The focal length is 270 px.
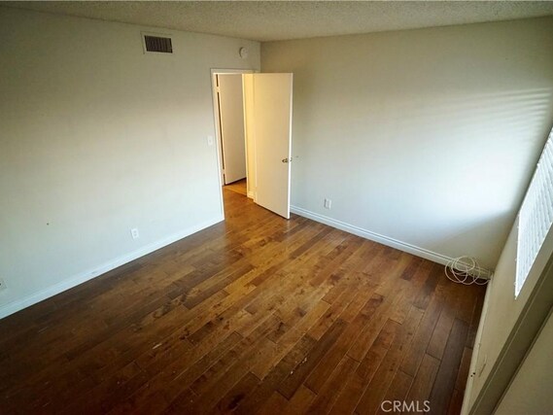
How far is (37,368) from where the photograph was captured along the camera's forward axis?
6.21ft

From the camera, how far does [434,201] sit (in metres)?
2.86

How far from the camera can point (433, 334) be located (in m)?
2.15

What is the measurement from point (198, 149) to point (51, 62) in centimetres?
151

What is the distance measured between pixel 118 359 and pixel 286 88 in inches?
125

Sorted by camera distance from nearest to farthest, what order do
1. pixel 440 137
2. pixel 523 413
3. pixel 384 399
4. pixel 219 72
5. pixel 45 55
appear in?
pixel 523 413 < pixel 384 399 < pixel 45 55 < pixel 440 137 < pixel 219 72

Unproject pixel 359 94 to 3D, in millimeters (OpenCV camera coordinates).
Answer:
(923, -1259, 3020)

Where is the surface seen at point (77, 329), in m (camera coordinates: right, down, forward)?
(-1.60, 0.98, 2.20)

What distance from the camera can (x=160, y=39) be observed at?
2655 millimetres

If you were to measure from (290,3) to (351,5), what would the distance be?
0.40m

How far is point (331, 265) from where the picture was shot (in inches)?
117

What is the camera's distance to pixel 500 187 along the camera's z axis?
7.99ft

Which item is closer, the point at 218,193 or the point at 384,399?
the point at 384,399

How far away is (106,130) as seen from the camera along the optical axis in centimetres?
253

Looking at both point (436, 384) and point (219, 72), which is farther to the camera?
point (219, 72)

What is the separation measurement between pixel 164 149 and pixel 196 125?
480 millimetres

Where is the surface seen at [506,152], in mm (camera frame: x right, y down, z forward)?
(1987, -478, 2316)

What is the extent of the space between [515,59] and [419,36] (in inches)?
31.4

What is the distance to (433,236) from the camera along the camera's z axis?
2.98 metres

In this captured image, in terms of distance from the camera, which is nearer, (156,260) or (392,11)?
(392,11)

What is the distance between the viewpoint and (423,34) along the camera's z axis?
2469 millimetres

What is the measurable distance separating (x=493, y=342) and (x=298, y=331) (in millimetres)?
1253

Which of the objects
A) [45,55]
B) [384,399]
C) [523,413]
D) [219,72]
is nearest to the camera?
[523,413]
